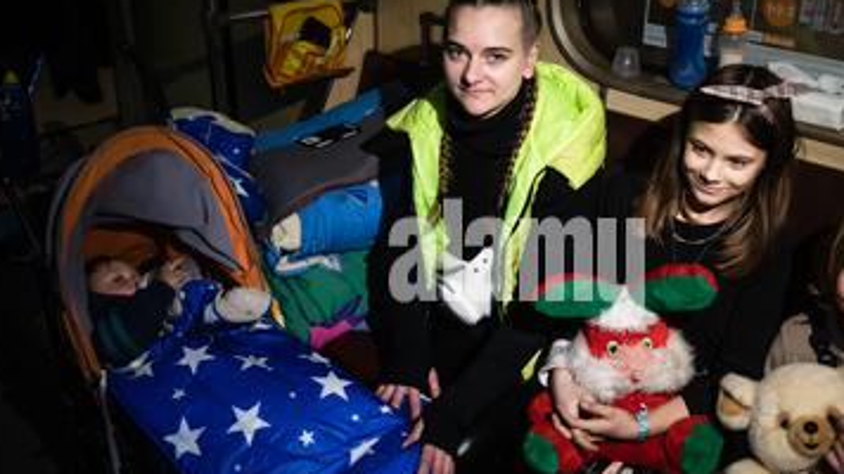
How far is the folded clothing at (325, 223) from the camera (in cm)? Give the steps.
Edge pixels: (270, 238), (382, 210)
True size ≈ 36.7 cm
Size in pixels = sqrt((382 - 270)^2 + (238 - 210)^2) = 115 px
Focal length ≈ 800 px
Depth = focal length * true size / size in pixels = 800 * 36.7 / 115 = 255.3 cm
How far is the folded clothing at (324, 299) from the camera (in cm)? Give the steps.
Edge pixels: (271, 294), (367, 294)
True size ≈ 30.4 cm
Size in pixels = 367 - 271 = 96 px
Depth = focal length * true size / size in pixels = 800 * 30.4 / 96 = 253.3 cm
